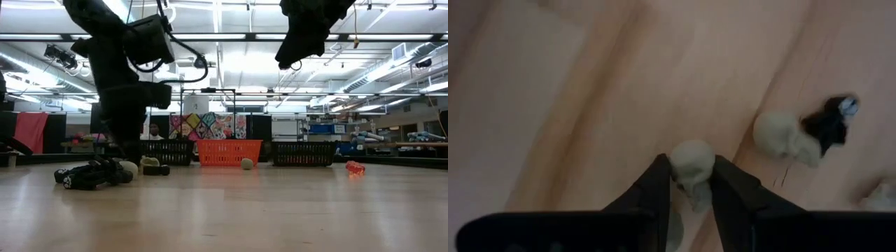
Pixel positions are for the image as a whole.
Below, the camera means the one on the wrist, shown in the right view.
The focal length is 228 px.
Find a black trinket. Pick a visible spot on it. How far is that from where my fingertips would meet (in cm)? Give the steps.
Where the fingertips would meet: pixel (694, 167), depth ≈ 11.0 cm
Black trinket: pixel (830, 122), depth ≈ 11.3 cm
Ahead = object depth − fingertip depth = 11.3 − 11.0 = 0.3 cm
Right of the fingertips ≈ 6.9 cm
Down from the fingertips ≈ -2.2 cm
Distance = √(ahead² + right² + down²) = √(0.3² + 6.9² + (-2.2)²) = 7.2 cm
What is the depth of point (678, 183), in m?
0.105
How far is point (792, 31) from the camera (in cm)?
12.0
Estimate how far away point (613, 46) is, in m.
0.110
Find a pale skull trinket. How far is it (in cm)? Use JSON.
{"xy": [691, 164], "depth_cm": 10.2}
